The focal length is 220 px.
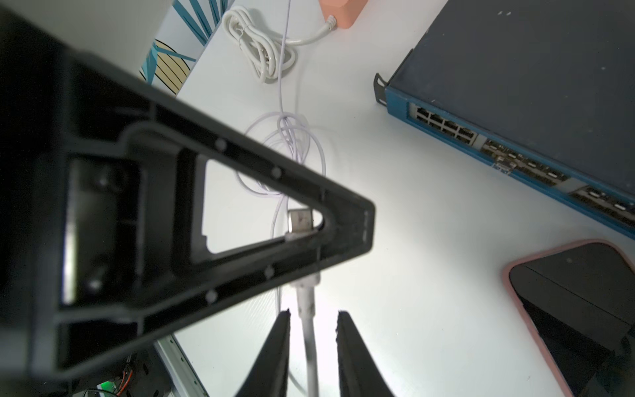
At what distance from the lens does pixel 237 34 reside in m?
0.370

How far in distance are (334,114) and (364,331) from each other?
23.6 centimetres

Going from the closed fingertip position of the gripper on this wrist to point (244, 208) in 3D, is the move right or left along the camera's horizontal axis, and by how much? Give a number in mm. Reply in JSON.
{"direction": "left", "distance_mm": 96}

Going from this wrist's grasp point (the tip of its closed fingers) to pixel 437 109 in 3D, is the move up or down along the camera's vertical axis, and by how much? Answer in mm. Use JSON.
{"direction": "up", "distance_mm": 123}

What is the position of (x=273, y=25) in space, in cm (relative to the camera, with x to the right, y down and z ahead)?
(-6.7, -26.8, 37.7)

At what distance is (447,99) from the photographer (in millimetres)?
199

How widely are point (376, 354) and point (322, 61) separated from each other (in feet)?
1.124

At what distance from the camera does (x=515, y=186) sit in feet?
0.659

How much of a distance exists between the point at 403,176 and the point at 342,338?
0.644ft

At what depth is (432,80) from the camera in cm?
20.8

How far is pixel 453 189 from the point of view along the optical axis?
0.720 feet

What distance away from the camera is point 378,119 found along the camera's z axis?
0.266 m

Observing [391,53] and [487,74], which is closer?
[487,74]

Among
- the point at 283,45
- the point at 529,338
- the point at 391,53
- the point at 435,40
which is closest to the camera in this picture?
the point at 529,338

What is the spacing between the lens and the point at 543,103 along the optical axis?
17.1cm

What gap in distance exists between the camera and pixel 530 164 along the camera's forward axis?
18.0 centimetres

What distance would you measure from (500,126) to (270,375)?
0.731 feet

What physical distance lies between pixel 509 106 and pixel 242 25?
0.376 meters

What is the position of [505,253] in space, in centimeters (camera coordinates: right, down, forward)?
(16.8, 4.7, 19.3)

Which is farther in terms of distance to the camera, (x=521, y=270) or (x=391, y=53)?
(x=391, y=53)

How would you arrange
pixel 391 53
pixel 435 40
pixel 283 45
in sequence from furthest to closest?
pixel 283 45 → pixel 391 53 → pixel 435 40

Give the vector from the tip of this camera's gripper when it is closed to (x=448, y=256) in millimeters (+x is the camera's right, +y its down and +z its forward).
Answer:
(127, 3, 113)

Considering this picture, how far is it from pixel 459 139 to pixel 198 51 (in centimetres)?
55.5

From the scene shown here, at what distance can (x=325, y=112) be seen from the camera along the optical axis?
0.298 meters

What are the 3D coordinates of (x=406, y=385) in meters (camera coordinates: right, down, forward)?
(0.084, 0.158, 0.199)

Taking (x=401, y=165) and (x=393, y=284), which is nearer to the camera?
(x=393, y=284)

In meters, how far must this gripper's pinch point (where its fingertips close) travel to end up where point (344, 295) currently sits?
0.153
